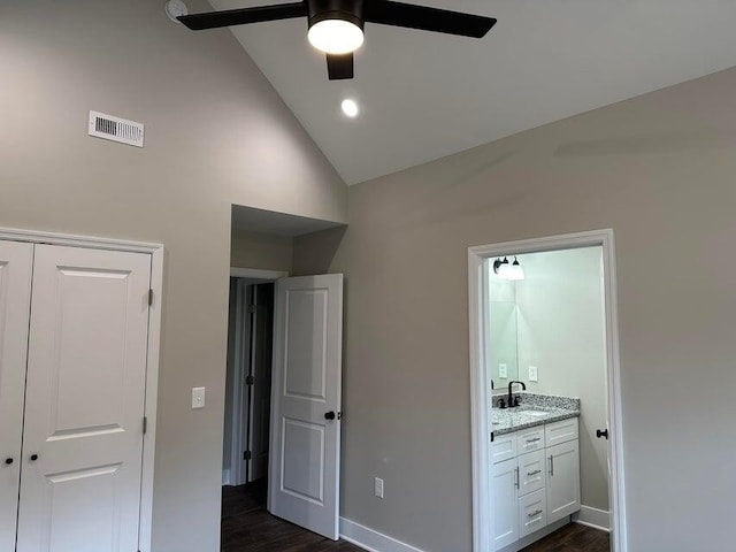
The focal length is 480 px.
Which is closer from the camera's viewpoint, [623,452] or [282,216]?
[623,452]

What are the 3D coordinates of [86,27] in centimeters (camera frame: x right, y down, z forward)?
(-157, -139, 266)

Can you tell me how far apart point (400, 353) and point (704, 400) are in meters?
1.83

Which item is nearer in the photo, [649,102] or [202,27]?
[202,27]

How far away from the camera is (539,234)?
106 inches

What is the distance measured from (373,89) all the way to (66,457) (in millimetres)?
2742

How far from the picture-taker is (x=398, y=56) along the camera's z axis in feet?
9.15

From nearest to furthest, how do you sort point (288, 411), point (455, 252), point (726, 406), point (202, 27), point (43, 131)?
point (202, 27) → point (726, 406) → point (43, 131) → point (455, 252) → point (288, 411)

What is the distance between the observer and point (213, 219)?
307 centimetres

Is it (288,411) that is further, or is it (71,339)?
(288,411)

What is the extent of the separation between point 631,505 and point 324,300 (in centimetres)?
248

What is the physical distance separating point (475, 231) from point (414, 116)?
0.85 metres

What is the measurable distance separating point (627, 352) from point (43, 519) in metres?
3.00

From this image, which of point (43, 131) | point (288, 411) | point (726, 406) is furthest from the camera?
point (288, 411)

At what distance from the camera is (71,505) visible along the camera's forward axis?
247cm

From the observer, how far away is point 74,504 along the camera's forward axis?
248cm

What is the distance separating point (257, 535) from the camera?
3756mm

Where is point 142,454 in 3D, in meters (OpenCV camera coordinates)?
(-1.27, 1.01, 2.69)

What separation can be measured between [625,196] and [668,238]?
0.30 meters

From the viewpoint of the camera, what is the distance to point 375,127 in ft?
11.0

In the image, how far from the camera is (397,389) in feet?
11.3

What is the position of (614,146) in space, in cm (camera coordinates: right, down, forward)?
(126, -66, 244)

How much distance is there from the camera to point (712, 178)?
2.12m
